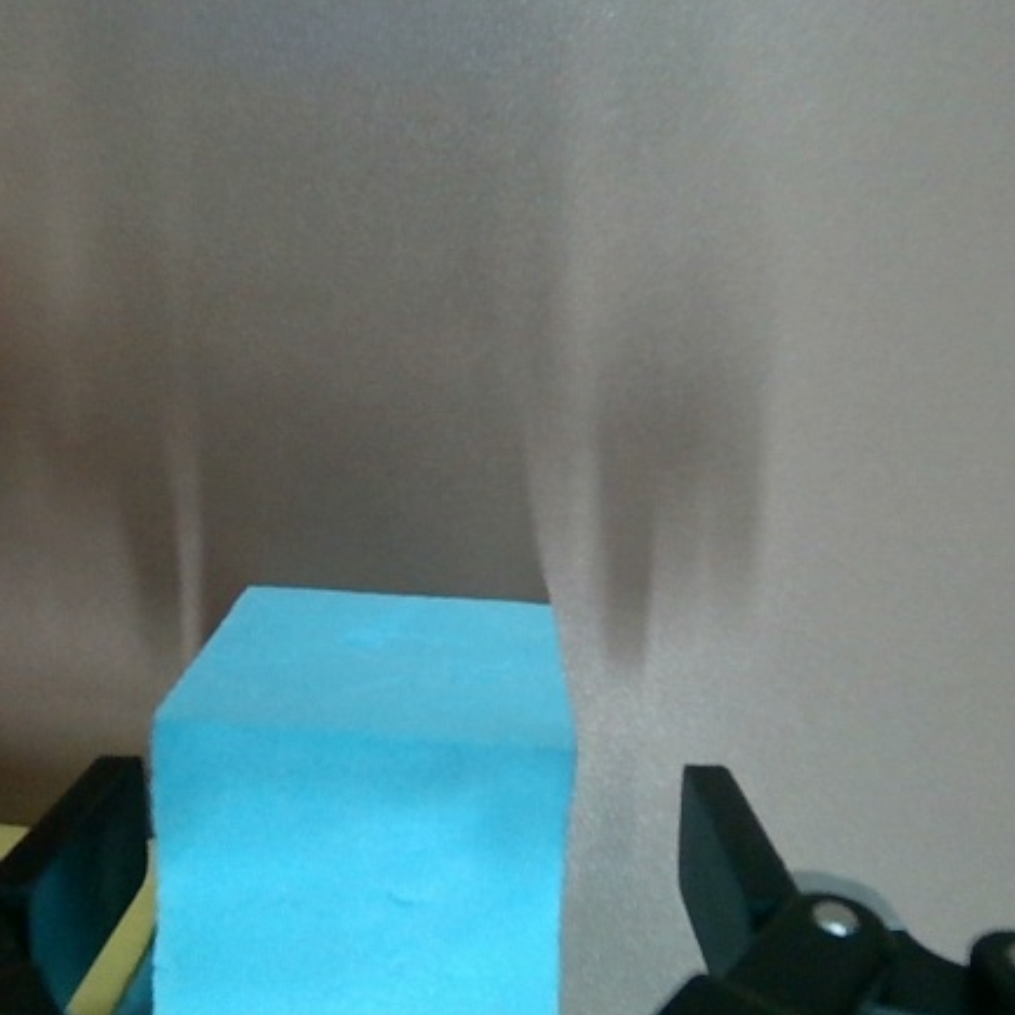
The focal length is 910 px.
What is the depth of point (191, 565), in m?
0.180
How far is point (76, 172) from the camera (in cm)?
16.6
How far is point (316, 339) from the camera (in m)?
0.172
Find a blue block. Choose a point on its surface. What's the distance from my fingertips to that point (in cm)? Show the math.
Where the fingertips would meet: at (415, 812), depth ≈ 16.4 cm
Blue block: at (365, 797), depth ≈ 12.5 cm
Forward = object depth − fingertip depth = 12.5 − 16.4 = -3.9 cm
Right of the fingertips ≈ -0.4 cm
Down from the fingertips ≈ -1.7 cm
Straight-line distance = √(forward² + right² + down²) = √((-3.9)² + (-0.4)² + (-1.7)²) = 4.3 cm
